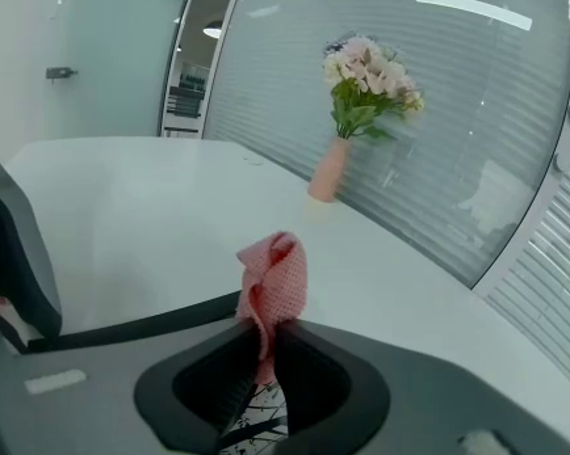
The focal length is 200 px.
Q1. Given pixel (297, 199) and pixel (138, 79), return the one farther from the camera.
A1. Pixel (138, 79).

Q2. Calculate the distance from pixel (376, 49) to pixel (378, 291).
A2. About 33.0 cm.

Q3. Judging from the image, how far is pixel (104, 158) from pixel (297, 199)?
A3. About 37.1 cm.

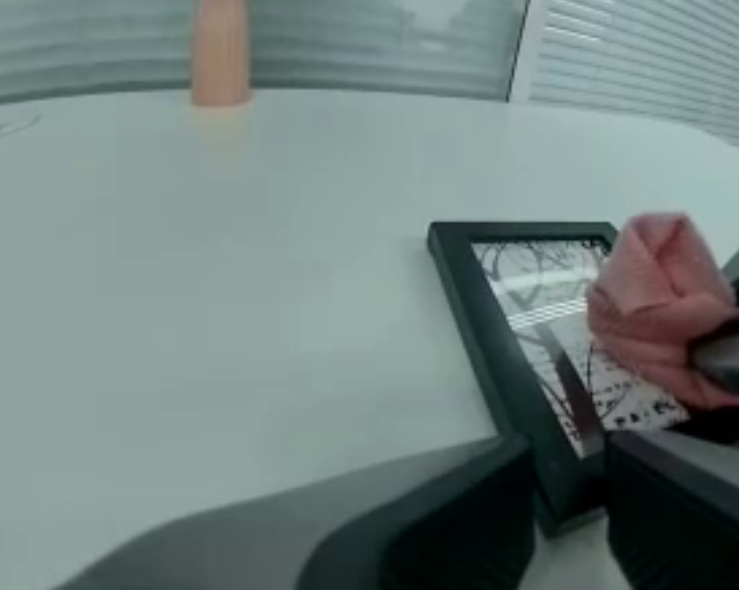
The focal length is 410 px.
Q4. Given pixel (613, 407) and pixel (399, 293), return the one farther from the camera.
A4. Pixel (399, 293).

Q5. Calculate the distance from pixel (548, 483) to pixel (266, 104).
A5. About 40.5 cm.

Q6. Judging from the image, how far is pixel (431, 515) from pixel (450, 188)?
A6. About 23.7 cm.

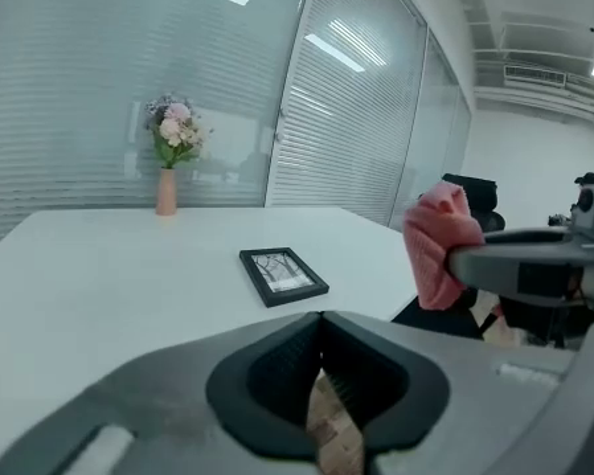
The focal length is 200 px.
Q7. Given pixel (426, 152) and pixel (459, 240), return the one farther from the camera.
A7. Pixel (426, 152).

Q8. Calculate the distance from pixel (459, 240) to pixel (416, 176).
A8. About 167.7 cm.

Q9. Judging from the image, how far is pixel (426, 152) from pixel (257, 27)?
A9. About 161.6 cm.

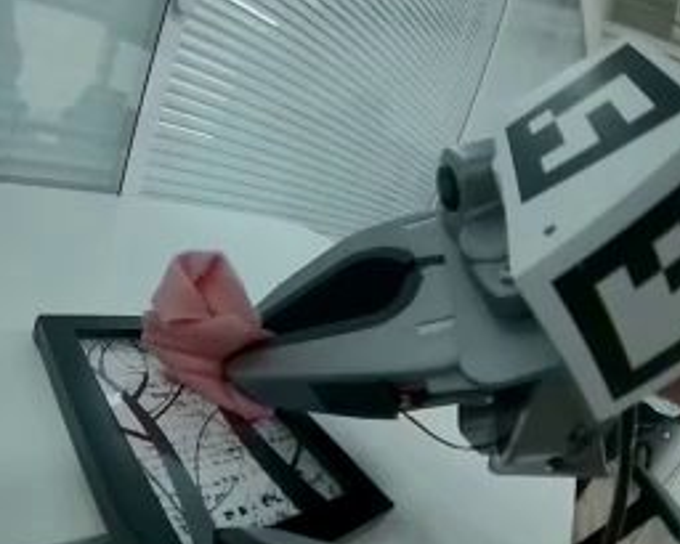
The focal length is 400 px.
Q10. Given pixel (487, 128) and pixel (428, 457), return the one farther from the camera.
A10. Pixel (487, 128).

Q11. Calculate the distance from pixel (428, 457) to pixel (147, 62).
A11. About 54.0 cm.

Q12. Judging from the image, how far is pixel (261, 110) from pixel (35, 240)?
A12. About 48.0 cm.

